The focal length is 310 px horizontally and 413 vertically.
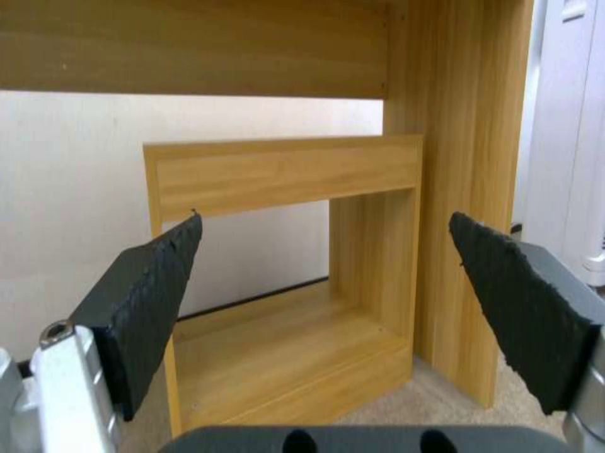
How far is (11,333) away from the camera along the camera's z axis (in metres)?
0.794

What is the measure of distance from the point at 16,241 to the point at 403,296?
0.976 metres

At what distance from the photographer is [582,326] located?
0.073m

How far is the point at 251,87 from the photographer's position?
0.686 meters

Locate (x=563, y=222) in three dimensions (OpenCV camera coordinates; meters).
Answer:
(0.912, -0.005, 1.081)

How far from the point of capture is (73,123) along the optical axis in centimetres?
78.5

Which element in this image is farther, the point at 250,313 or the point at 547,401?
the point at 250,313

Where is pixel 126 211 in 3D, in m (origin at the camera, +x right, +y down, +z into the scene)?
(-0.511, -0.029, 0.873)

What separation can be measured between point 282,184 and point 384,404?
461 millimetres

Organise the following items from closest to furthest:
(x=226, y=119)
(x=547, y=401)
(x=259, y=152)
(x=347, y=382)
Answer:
(x=547, y=401)
(x=259, y=152)
(x=347, y=382)
(x=226, y=119)

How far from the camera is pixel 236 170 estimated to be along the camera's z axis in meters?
0.518

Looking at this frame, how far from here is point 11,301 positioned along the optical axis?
2.573 feet

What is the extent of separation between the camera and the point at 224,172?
1.671 ft

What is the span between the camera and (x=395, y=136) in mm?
655

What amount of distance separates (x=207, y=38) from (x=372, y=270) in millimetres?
578

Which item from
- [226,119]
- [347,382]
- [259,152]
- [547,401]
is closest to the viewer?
[547,401]

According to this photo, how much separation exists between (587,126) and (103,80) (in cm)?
135.0

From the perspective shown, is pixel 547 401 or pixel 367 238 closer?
pixel 547 401

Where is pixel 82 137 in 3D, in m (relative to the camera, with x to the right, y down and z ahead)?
(-0.586, -0.171, 0.798)

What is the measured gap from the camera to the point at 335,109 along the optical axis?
3.727 ft

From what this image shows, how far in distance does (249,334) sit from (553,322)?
0.785m

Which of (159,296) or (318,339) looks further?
(318,339)

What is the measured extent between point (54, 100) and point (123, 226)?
28.4 centimetres
